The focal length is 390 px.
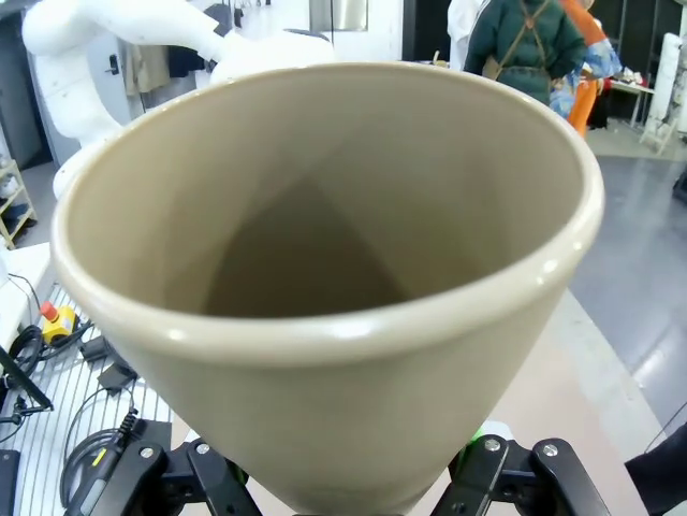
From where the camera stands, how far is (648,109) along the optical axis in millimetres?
3863

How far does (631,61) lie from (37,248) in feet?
19.68

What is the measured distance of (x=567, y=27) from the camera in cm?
135.7

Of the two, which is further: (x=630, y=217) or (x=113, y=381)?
(x=630, y=217)

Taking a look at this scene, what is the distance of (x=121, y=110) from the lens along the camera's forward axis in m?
2.99

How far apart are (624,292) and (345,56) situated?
10.341 feet

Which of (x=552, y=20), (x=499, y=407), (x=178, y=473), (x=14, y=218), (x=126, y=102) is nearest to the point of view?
(x=178, y=473)

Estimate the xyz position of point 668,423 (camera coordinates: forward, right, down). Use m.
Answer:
(1.190, 1.409, 0.654)

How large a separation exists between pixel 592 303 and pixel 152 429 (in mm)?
2029

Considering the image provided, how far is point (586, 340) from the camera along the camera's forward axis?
160.2 centimetres

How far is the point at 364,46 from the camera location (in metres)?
3.39

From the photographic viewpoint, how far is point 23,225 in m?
2.45

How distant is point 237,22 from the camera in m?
2.92

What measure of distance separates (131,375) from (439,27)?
392.6 centimetres

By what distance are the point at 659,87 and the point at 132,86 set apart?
20.126 ft

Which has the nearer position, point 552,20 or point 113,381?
point 113,381

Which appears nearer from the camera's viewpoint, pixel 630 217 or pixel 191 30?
pixel 191 30

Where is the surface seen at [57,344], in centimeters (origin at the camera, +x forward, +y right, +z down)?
(71.3, -65.5, 16.3)

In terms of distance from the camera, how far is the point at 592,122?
374.7 centimetres

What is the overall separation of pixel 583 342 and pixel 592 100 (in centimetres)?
156.9

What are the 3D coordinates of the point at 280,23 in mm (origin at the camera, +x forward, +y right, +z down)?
(3071, -592, -2297)

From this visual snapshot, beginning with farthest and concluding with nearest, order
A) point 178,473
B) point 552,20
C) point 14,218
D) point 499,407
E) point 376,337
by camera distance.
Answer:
point 14,218, point 552,20, point 499,407, point 178,473, point 376,337

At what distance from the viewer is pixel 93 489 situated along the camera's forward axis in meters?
0.47
